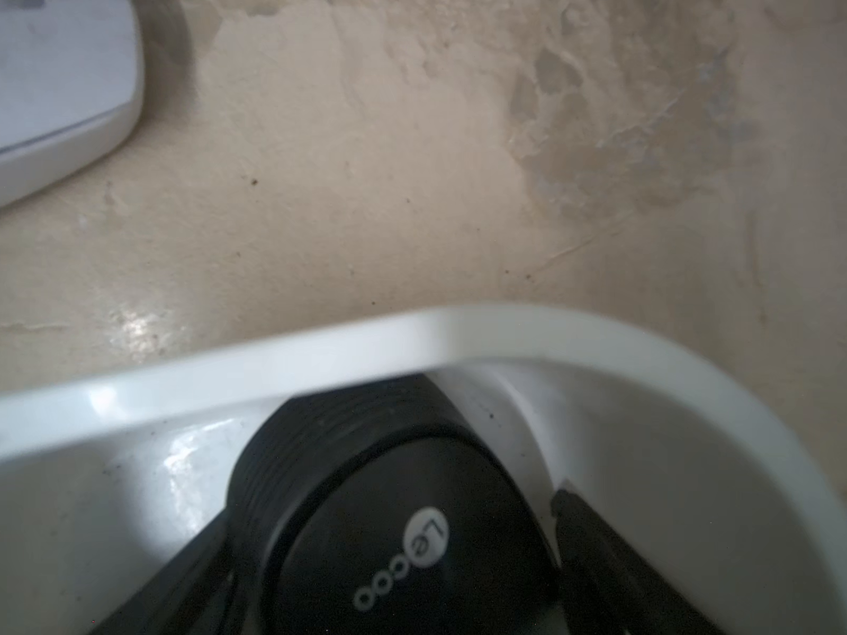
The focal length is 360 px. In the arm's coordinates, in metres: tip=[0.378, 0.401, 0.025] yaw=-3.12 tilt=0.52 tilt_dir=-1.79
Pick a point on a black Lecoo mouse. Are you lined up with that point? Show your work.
Black Lecoo mouse: pixel (390, 522)
Spot straight below the gripper: (409, 518)
Error right in the image ≈ -0.008 m
Error up in the image ≈ 0.014 m
Image right, in the arm's axes = (cos(yaw), sin(yaw)) = (cos(-3.12), sin(-3.12)) = (-1.000, -0.022)
Image up, in the arm's axes = (-sin(yaw), cos(yaw)) = (0.022, -1.000)
Move = error right × image right + error up × image up = -0.008 × (-1.000, -0.022) + 0.014 × (0.022, -1.000) = (0.008, -0.014) m
Target = tip + move = (0.378, 0.401) + (0.008, -0.014) = (0.386, 0.387) m
Distance to move = √(0.008² + (-0.014)²) = 0.016 m
Lined up (within 0.02 m)? 0.016 < 0.02, so yes
